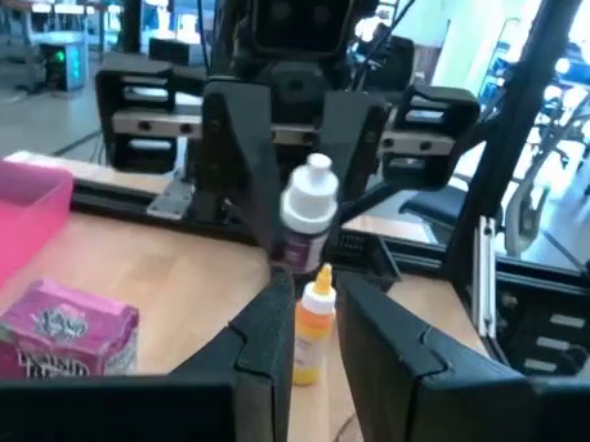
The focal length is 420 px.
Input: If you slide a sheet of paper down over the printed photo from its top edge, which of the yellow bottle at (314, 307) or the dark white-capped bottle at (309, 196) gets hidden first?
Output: The dark white-capped bottle
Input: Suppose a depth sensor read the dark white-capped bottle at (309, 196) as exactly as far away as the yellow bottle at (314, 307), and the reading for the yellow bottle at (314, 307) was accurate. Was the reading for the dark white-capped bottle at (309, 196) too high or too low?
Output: Too high
